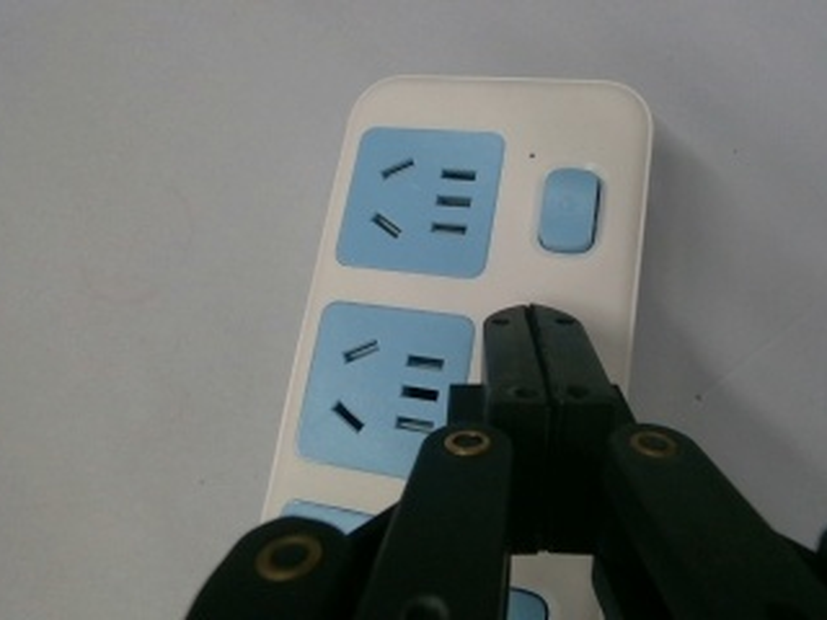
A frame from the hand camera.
the blue switch at (572, 192) to the power strip at (487, 215) dist (inches) = 0.7
the blue switch at (572, 192) longest visible dimension (inches) = 0.7
true width of the blue switch at (572, 192) (inches) = 0.4
the blue switch at (572, 192) depth (from camera) (inches) = 4.6
